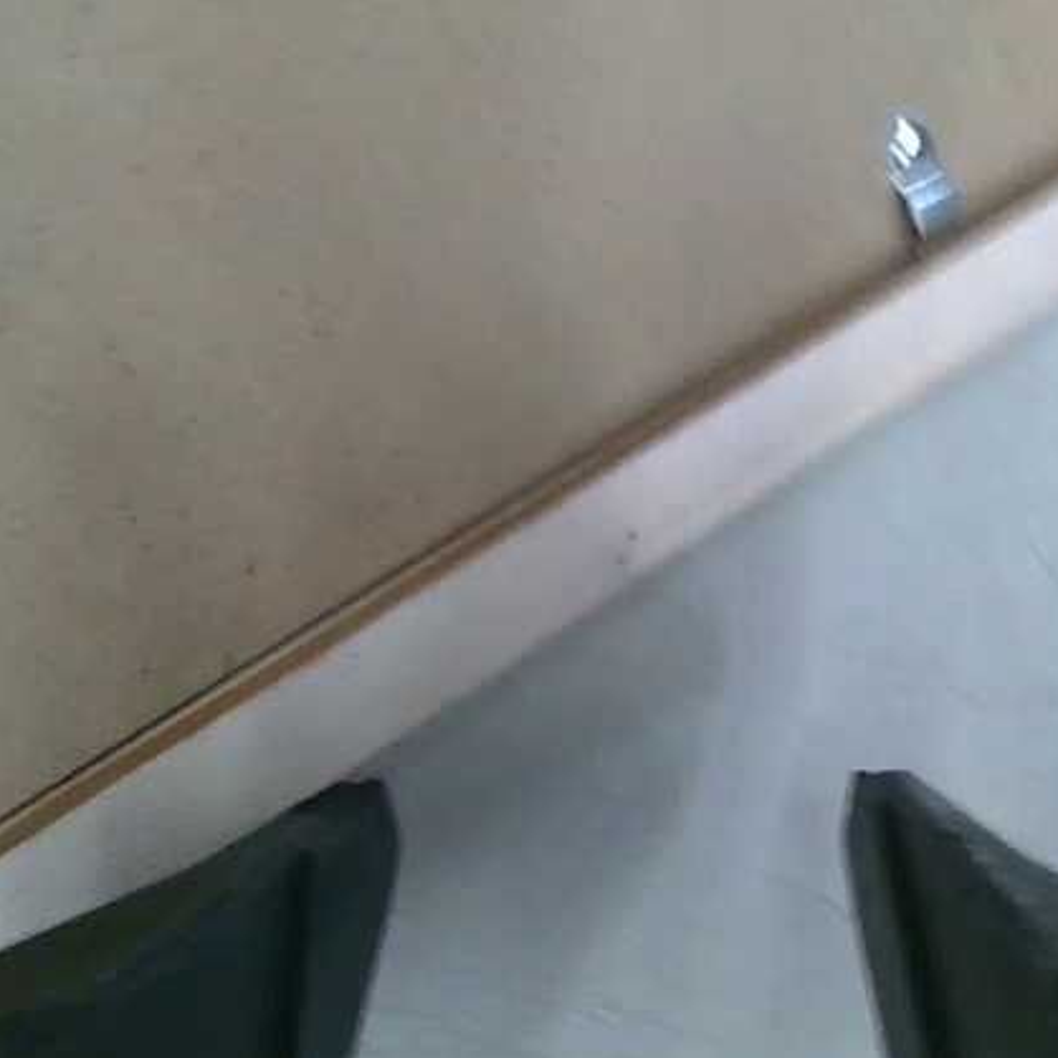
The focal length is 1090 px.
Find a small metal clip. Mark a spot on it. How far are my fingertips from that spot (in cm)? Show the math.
Where the fingertips would meet: at (622, 800), depth ≈ 14.8 cm
Small metal clip: at (920, 180), depth ≈ 15.1 cm
Forward = object depth − fingertip depth = 15.1 − 14.8 = 0.3 cm
Right of the fingertips ≈ 4.1 cm
Down from the fingertips ≈ -8.6 cm
Distance = √(forward² + right² + down²) = √(0.3² + 4.1² + (-8.6)²) = 9.5 cm
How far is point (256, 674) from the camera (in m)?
0.13
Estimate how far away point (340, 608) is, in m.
0.13
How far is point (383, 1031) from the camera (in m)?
0.16
